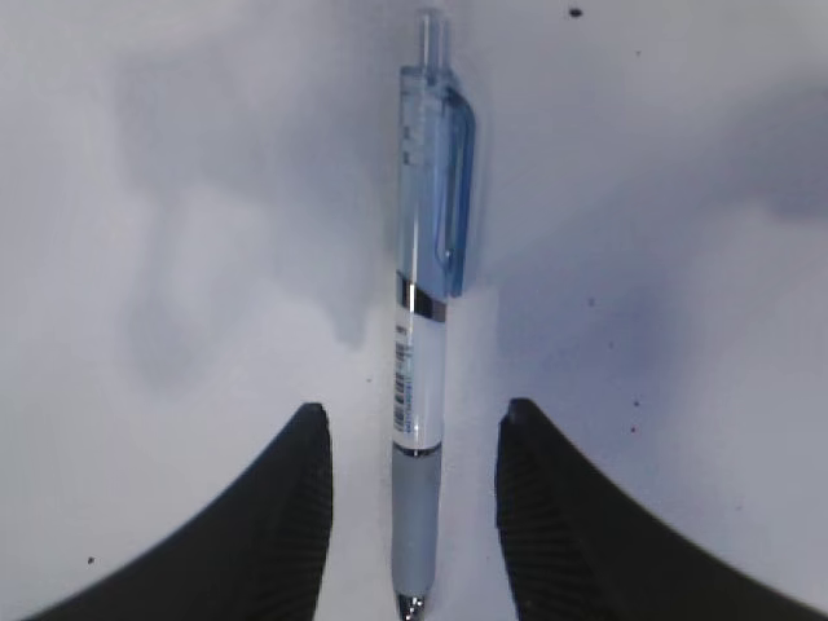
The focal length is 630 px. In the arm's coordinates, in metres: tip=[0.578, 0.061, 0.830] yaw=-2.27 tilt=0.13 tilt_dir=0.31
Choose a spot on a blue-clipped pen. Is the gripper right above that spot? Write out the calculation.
Blue-clipped pen: at (421, 325)
Spot straight below the gripper: (418, 368)
Error right in the image ≈ 0.000 m
Error up in the image ≈ 0.011 m
Image right, in the arm's axes = (cos(yaw), sin(yaw)) = (cos(-2.27), sin(-2.27)) = (-0.644, -0.765)
Image up, in the arm's axes = (-sin(yaw), cos(yaw)) = (0.765, -0.644)
Move = error right · image right + error up · image up = 0.000 · (-0.644, -0.765) + 0.011 · (0.765, -0.644) = (0.008, -0.007) m
New position = tip + move = (0.578, 0.061) + (0.008, -0.007) = (0.586, 0.054) m
Distance to move = √(0.008² + (-0.007)²) = 0.011 m
Lined up (within 0.02 m)? 0.011 < 0.02, so yes
